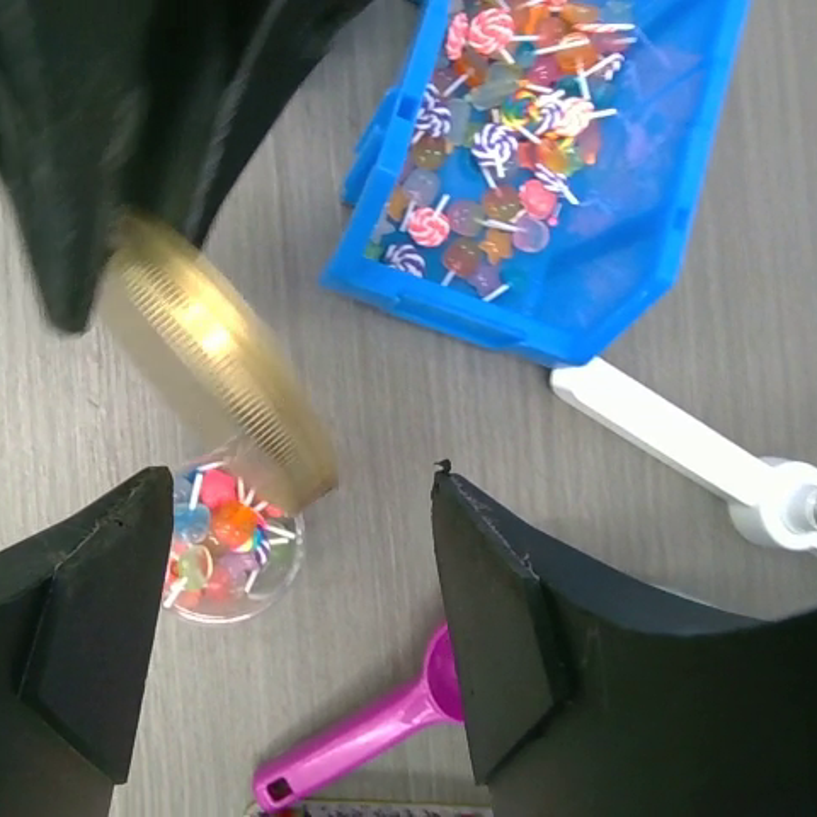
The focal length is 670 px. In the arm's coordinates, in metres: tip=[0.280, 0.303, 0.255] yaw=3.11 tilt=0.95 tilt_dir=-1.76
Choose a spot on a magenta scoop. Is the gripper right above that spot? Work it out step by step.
Magenta scoop: at (431, 702)
Spot straight below the gripper: (301, 488)
Offset right in the image ≈ 0.110 m
Offset up in the image ≈ -0.127 m
Image right, in the arm's axes = (cos(yaw), sin(yaw)) = (cos(3.11), sin(3.11)) = (-1.000, 0.032)
Image up, in the arm's axes = (-sin(yaw), cos(yaw)) = (-0.032, -1.000)
Move = offset right × image right + offset up × image up = 0.110 × (-1.000, 0.032) + (-0.127) × (-0.032, -1.000) = (-0.106, 0.131) m
New position = tip + move = (0.280, 0.303) + (-0.106, 0.131) = (0.174, 0.434) m
Distance to move = √((-0.106)² + 0.131²) = 0.169 m
Lined up (within 0.02 m)? 0.169 ≥ 0.02, so no
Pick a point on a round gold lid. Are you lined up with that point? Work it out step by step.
Round gold lid: at (184, 324)
Spot straight below the gripper: (301, 488)
Offset right in the image ≈ -0.026 m
Offset up in the image ≈ 0.031 m
Image right, in the arm's axes = (cos(yaw), sin(yaw)) = (cos(3.11), sin(3.11)) = (-1.000, 0.032)
Image up, in the arm's axes = (-sin(yaw), cos(yaw)) = (-0.032, -1.000)
Move = offset right × image right + offset up × image up = -0.026 × (-1.000, 0.032) + 0.031 × (-0.032, -1.000) = (0.025, -0.032) m
New position = tip + move = (0.280, 0.303) + (0.025, -0.032) = (0.305, 0.271) m
Distance to move = √(0.025² + (-0.032)²) = 0.041 m
Lined up (within 0.02 m)? 0.041 ≥ 0.02, so no
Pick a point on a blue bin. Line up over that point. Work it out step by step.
Blue bin: at (611, 256)
Spot straight below the gripper: (301, 488)
Offset right in the image ≈ 0.197 m
Offset up in the image ≈ 0.111 m
Image right, in the arm's axes = (cos(yaw), sin(yaw)) = (cos(3.11), sin(3.11)) = (-1.000, 0.032)
Image up, in the arm's axes = (-sin(yaw), cos(yaw)) = (-0.032, -1.000)
Move = offset right × image right + offset up × image up = 0.197 × (-1.000, 0.032) + 0.111 × (-0.032, -1.000) = (-0.201, -0.105) m
New position = tip + move = (0.280, 0.303) + (-0.201, -0.105) = (0.079, 0.198) m
Distance to move = √((-0.201)² + (-0.105)²) = 0.227 m
Lined up already (within 0.02 m)? 0.227 ≥ 0.02, so no
